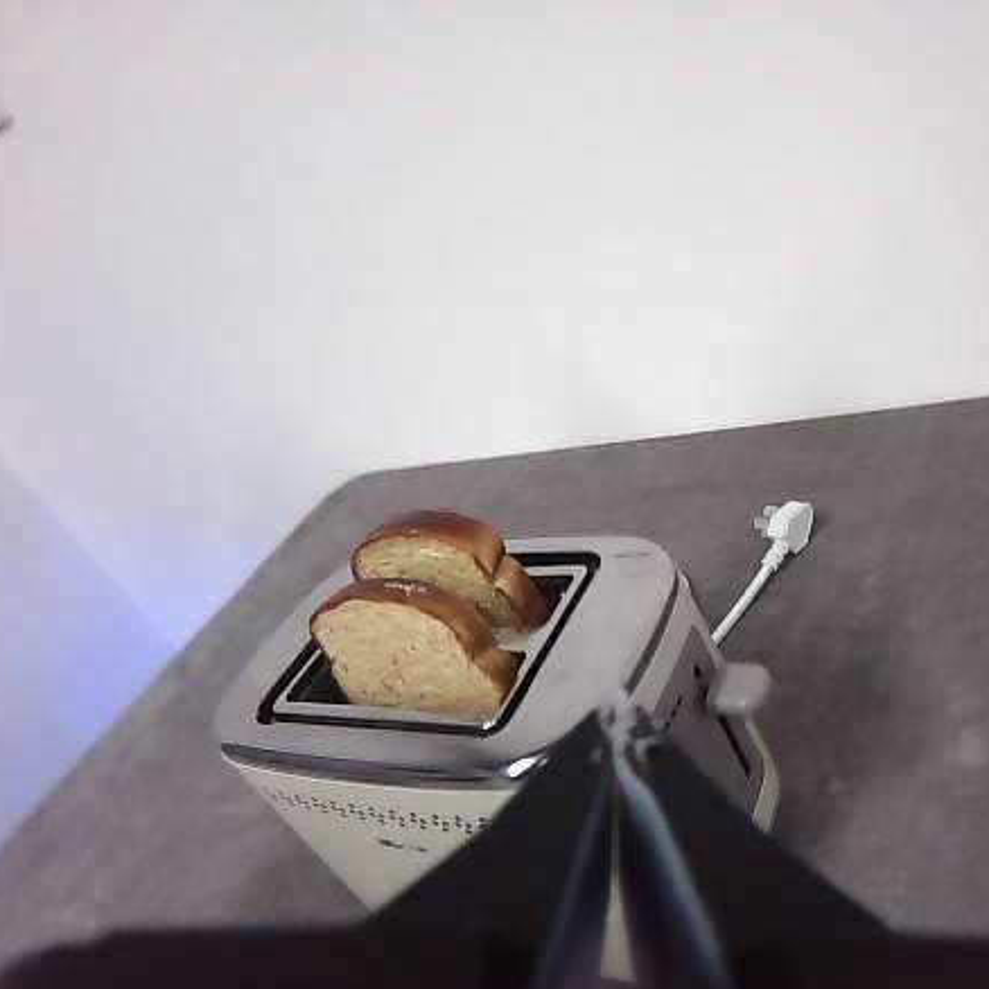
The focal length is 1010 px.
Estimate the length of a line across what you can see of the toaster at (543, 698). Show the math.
True size ≈ 25.5 cm
Edge pixels: (229, 763), (724, 662)
Size in the image = √((724 − 229)² + (763 − 662)²) = 505 px
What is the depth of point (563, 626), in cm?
47.9
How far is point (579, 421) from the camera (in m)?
1.000
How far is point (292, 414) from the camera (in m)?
1.159
